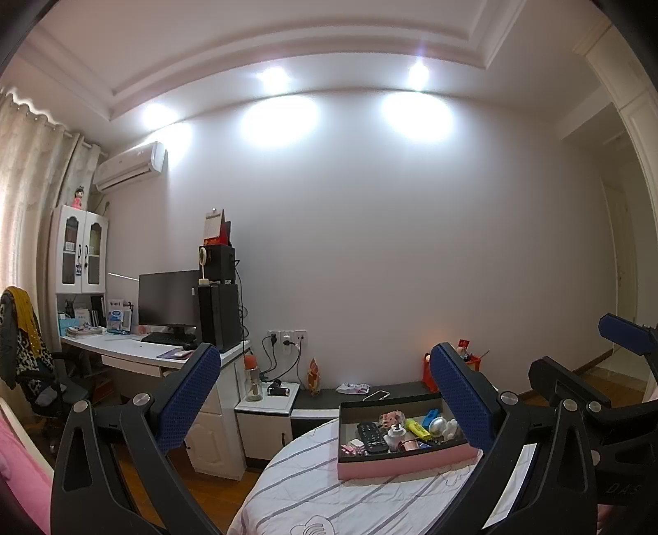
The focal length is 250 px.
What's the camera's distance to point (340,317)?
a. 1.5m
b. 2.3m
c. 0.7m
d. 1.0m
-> a.
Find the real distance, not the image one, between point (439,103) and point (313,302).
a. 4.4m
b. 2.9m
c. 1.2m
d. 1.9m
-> d.
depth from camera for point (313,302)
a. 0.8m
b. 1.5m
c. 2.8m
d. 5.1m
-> b.
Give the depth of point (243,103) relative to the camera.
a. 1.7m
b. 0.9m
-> a.
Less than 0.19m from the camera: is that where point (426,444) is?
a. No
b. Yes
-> a.
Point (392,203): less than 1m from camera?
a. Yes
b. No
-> b.
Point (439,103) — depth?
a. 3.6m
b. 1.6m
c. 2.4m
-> b.
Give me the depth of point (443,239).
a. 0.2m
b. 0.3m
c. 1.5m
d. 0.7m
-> c.
